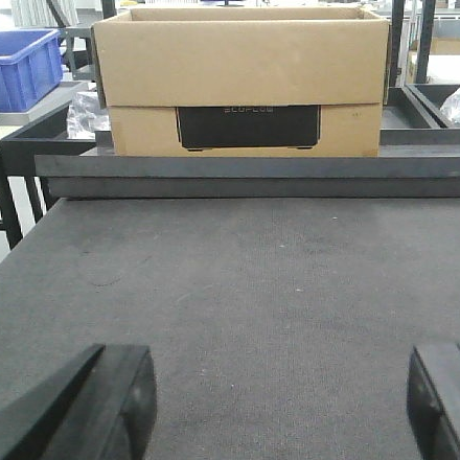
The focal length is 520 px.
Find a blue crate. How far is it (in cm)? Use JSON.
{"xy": [10, 63], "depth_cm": 143.4}
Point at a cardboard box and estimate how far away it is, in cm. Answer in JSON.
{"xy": [240, 73], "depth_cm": 84.6}
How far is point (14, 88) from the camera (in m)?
1.468
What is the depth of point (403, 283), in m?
0.686
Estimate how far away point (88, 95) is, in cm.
144.3
